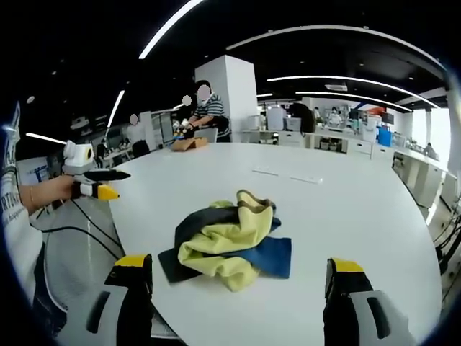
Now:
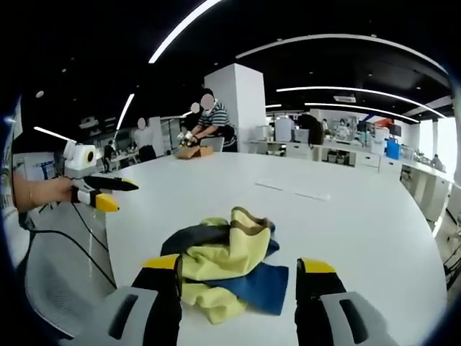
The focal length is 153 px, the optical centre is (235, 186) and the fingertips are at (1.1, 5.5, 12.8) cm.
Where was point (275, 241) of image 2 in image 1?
[277, 218]
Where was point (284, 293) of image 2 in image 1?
[289, 260]
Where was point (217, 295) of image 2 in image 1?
[234, 264]
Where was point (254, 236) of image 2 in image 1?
[259, 214]
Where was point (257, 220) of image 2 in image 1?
[259, 201]
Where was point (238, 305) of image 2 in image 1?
[252, 271]
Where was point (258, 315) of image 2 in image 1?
[270, 279]
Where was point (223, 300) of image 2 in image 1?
[240, 268]
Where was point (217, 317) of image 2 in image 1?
[235, 284]
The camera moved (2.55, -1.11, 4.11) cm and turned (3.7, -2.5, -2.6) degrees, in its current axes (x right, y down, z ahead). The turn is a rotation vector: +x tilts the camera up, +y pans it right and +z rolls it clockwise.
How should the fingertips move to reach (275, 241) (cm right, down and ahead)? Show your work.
Match in image 1: (277, 218)
Lens distortion: too large to triangulate
Estimated depth ≈ 28.8 cm
Right of the camera ≈ 8.0 cm
Down from the camera ≈ 11.1 cm
From the fingertips = (right, down, depth) - fingertips = (8.0, 11.1, 28.8) - (1.1, 5.5, 12.8) = (6.9, 5.6, 16.0) cm
Is that point where the fingertips would close? no
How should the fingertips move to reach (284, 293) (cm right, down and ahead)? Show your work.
Match in image 1: (289, 260)
Lens distortion: too large to triangulate
Estimated depth ≈ 17.7 cm
Right of the camera ≈ 7.1 cm
Down from the camera ≈ 15.8 cm
From the fingertips = (right, down, depth) - fingertips = (7.1, 15.8, 17.7) - (1.1, 5.5, 12.8) = (6.0, 10.3, 4.9) cm
Is that point where the fingertips would close? no
